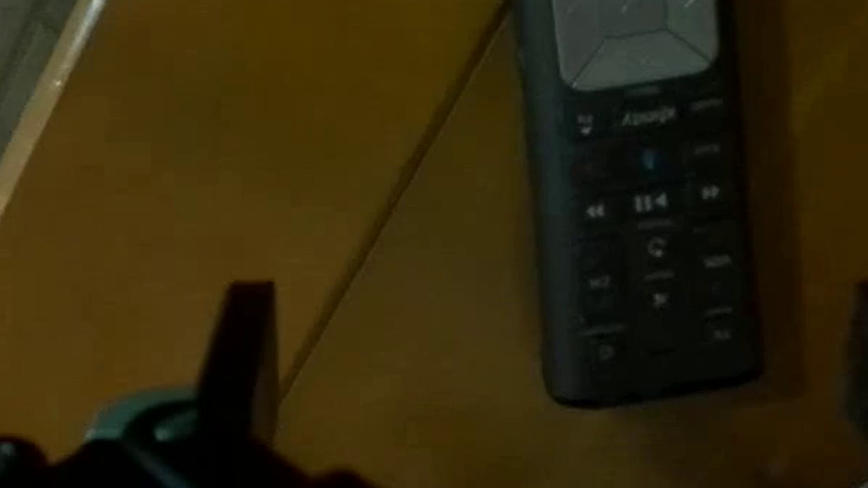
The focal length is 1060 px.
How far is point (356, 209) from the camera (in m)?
0.26
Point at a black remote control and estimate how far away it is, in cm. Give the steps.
Pixel: (643, 206)
Edge pixels: (515, 33), (727, 15)
Size in the image = sqrt((727 - 515)^2 + (33 - 15)^2) = 213 px
True size: about 4.5 cm
Distance from the camera = focal length * true size / size in the image = 1060 * 4.5 / 213 = 22.4 cm
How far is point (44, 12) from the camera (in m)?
1.08
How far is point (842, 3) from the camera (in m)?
0.25
